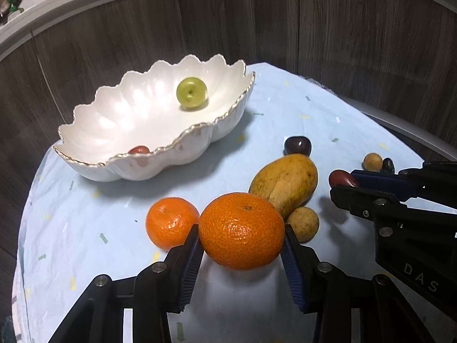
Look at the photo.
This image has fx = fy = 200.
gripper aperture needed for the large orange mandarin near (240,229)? 4.4 centimetres
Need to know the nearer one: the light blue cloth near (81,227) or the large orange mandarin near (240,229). the large orange mandarin
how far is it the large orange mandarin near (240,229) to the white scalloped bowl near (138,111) 31.6 centimetres
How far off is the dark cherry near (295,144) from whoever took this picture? 20.2 centimetres
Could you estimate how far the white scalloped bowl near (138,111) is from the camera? 31.0 centimetres
